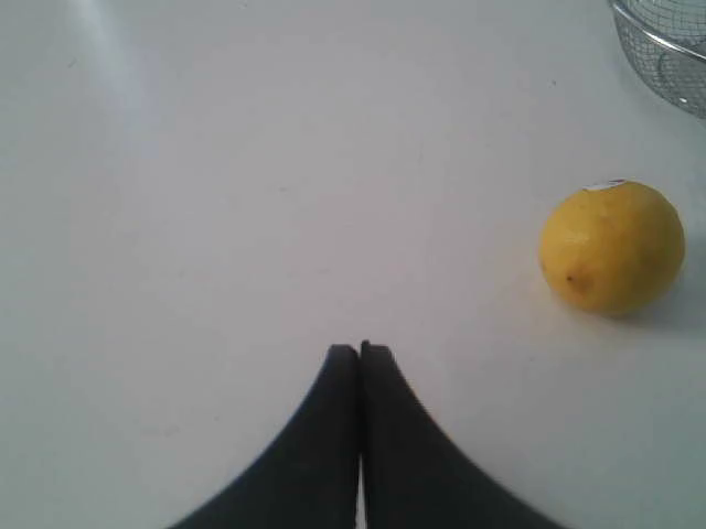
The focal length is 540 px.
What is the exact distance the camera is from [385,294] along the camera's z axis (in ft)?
0.872

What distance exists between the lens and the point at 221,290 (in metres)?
0.273

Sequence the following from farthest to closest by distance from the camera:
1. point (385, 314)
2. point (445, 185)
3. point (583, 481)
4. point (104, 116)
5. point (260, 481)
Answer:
point (104, 116) > point (445, 185) > point (385, 314) > point (583, 481) > point (260, 481)

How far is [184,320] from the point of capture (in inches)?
10.29

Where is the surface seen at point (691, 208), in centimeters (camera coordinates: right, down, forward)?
(18.3, -1.7, 29.5)

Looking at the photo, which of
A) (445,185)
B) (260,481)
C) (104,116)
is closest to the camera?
(260,481)

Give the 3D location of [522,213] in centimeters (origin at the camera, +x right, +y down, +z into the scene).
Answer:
(9.4, -1.5, 29.9)

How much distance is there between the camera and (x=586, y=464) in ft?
0.685

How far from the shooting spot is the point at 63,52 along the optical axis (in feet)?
1.451

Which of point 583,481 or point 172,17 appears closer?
point 583,481

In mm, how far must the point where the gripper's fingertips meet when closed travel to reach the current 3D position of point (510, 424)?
126

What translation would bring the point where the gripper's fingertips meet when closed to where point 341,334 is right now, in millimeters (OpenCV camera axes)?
(-6, 12, 132)

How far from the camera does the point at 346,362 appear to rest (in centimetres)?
10.6

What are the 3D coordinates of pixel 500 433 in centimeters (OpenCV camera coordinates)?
(5.9, 7.7, 21.8)

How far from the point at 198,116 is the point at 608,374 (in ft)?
0.965

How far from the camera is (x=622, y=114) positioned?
35.4 centimetres

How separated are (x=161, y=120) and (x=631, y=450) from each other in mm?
330

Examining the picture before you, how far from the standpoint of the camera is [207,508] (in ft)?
0.206

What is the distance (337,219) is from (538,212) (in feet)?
0.364

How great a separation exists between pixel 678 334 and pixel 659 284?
1.51 inches

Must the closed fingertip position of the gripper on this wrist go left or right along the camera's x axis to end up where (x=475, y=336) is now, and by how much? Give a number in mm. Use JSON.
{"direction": "right", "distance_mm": 55}

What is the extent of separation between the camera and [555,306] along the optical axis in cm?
25.7

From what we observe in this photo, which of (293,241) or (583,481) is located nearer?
(583,481)

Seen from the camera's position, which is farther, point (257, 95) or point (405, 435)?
point (257, 95)

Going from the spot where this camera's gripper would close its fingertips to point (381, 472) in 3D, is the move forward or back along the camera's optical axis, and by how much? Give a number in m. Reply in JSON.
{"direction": "back", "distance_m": 0.048}

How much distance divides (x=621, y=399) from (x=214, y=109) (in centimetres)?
30.1

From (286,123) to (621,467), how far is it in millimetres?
270
